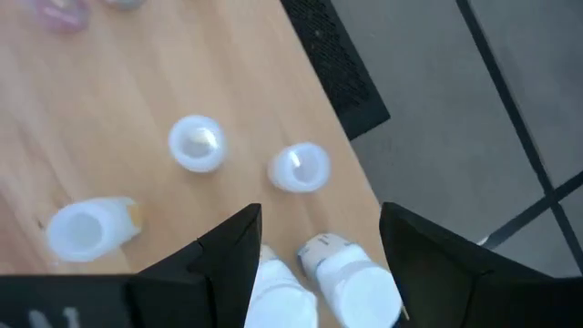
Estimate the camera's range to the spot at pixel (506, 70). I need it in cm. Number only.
159.1
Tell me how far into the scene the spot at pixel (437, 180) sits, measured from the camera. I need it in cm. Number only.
142.3
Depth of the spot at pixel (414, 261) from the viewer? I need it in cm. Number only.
8.1
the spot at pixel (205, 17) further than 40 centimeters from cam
No
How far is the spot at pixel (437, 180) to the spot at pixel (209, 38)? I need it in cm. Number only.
142.9
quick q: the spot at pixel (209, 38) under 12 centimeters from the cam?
No
